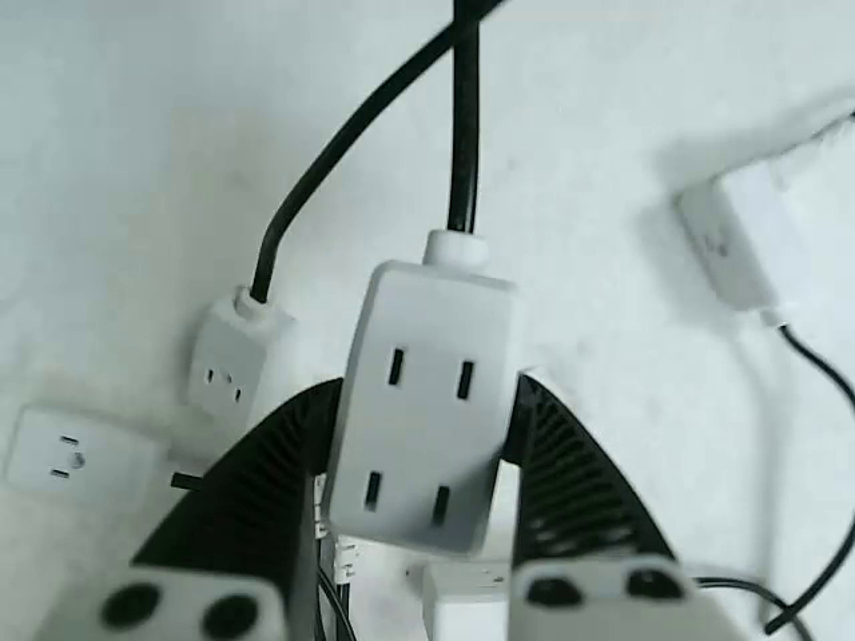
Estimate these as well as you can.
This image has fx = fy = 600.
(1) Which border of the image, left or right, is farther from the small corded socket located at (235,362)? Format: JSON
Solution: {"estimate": "right"}
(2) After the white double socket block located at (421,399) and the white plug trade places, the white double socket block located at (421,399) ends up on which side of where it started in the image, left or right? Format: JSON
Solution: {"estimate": "right"}
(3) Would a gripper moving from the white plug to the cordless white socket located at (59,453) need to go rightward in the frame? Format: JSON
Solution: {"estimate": "no"}
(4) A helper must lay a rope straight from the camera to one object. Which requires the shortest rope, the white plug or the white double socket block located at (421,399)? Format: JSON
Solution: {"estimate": "the white double socket block"}
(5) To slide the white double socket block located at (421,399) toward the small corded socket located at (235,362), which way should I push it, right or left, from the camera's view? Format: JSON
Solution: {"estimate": "left"}
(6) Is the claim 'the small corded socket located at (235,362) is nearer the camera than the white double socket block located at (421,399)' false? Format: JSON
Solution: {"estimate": "yes"}
